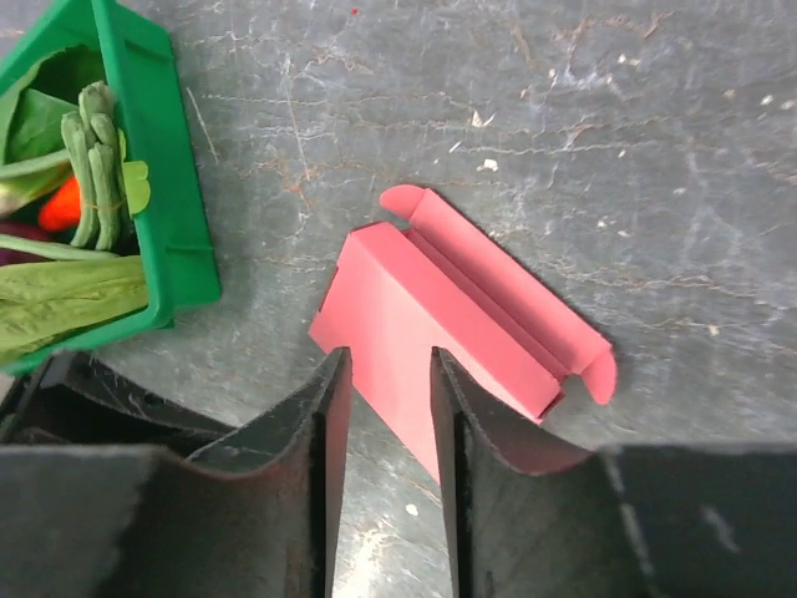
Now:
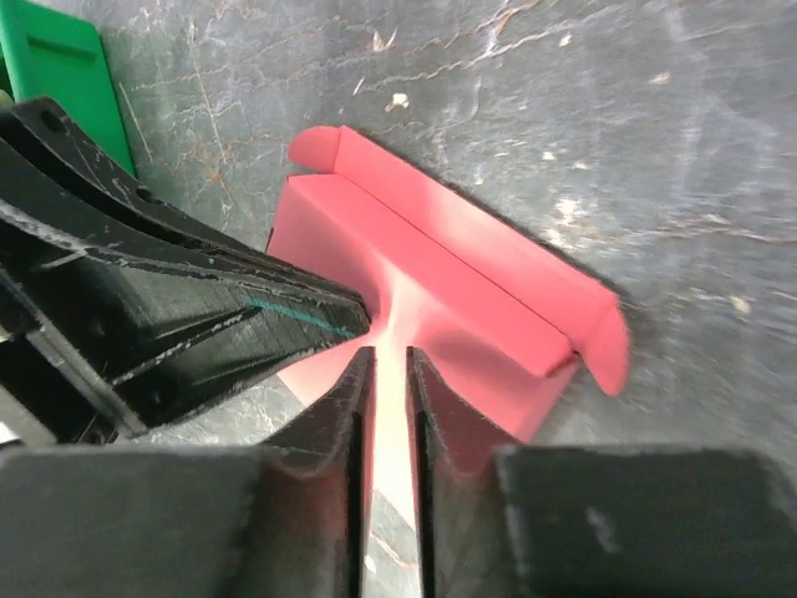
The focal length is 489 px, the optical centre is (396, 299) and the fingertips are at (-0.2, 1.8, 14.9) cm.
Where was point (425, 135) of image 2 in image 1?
[508, 193]
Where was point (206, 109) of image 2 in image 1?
[293, 131]
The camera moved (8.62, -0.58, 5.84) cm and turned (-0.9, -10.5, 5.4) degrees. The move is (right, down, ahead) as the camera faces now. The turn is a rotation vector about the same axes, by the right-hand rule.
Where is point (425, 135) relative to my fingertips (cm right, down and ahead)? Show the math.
Match in image 1: (508, 193)
Lens distortion: small
With the camera's turn undone = (508, 193) rotated by (0.9, 10.5, -5.4) degrees = (596, 163)
Parallax in x = 596 − 425 = 171 px
Pixels from centre = 596 − 396 = 200 px
Depth = (focal length × move right − pixels from centre × move ahead) / parallax = (489 × 8.62 − 200 × 5.84) / 171 = (4215.18 − 1168) / 171 = 3047.18 / 171 = 17.8 cm
Right of the camera = (x − centre x) × depth / focal length = (425 − 396) × 17.8 / 489 = 1.1 cm
Down from the camera = (y − centre y) × depth / focal length = (135 − 299) × 17.8 / 489 = -6.0 cm
From the fingertips = (right, down, depth) − fingertips = (1.1, -6.0, 17.8) − (-0.2, 1.8, 14.9) = (1.3, -7.8, 2.9) cm
Is that point where the fingertips would close? no
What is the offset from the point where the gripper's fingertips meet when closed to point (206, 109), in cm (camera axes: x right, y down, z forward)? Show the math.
Match in image 1: (293, 131)
Lens distortion: small
With the camera's turn undone = (293, 131) rotated by (0.9, 10.5, -5.4) degrees = (368, 133)
Parallax in x = 368 − 206 = 162 px
Pixels from centre = 368 − 396 = -28 px
Depth = (focal length × move right − pixels from centre × move ahead) / parallax = (489 × 8.62 − (-28) × 5.84) / 162 = (4215.18 − (-163.52)) / 162 = 4378.7 / 162 = 27.0 cm
Right of the camera ≈ -10.6 cm
Down from the camera ≈ -10.6 cm
From the fingertips = (right, down, depth) − fingertips = (-10.6, -10.6, 27.0) − (-0.2, 1.8, 14.9) = (-10.4, -12.4, 12.1) cm
Is that point where the fingertips would close? no
